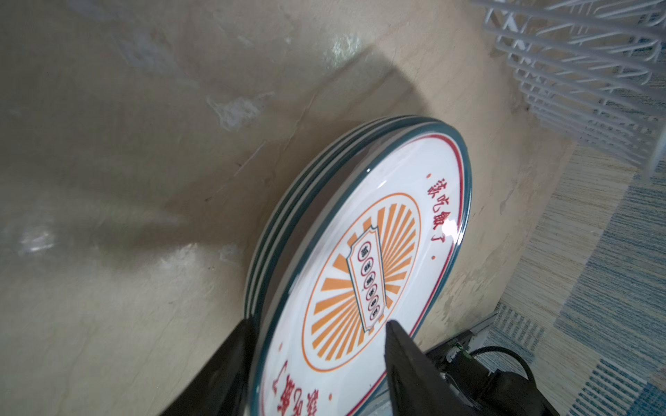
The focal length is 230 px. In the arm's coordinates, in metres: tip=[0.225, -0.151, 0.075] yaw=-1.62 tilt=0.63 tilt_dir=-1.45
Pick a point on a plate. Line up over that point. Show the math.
Plate: pixel (382, 237)
Going straight down, the gripper lands at: (264, 259)
Offset right in the picture ≈ 0.071 m
Offset up in the picture ≈ 0.004 m
Picture right, in the arm's axes = (cos(yaw), sin(yaw)) = (cos(-1.62), sin(-1.62)) = (-0.049, -0.999)
Picture up, in the arm's axes = (-sin(yaw), cos(yaw)) = (0.999, -0.049)
Move = offset right * picture right + offset up * picture up = 0.071 * (-0.049, -0.999) + 0.004 * (0.999, -0.049) = (0.001, -0.071) m
New position = tip + move = (0.225, -0.151) + (0.001, -0.071) = (0.226, -0.222) m
Length of the move = sqrt(0.001^2 + (-0.071)^2) = 0.071 m
Lined up before the move (within 0.02 m)? 0.071 >= 0.02, so no
